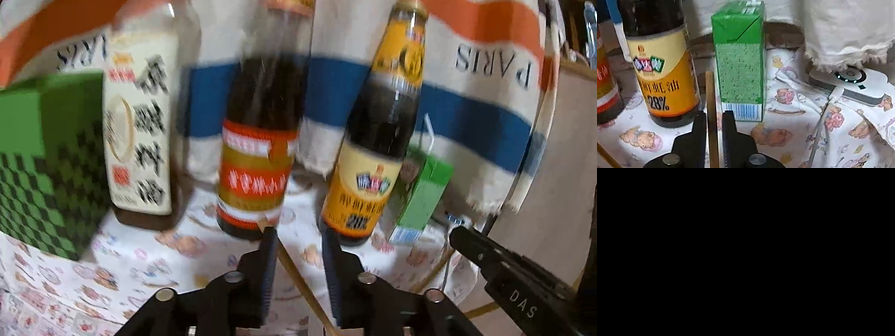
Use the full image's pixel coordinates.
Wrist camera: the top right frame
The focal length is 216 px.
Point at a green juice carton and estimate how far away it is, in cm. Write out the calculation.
Pixel: (740, 60)
Edge pixels: (713, 42), (764, 42)
Size in the image = 764 - 713 = 51 px
Actual size: about 4.2 cm
Depth = focal length * actual size / size in the image = 216 * 4.2 / 51 = 17.8 cm
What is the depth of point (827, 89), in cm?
21.9
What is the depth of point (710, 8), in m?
0.228
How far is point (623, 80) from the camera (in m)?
0.291
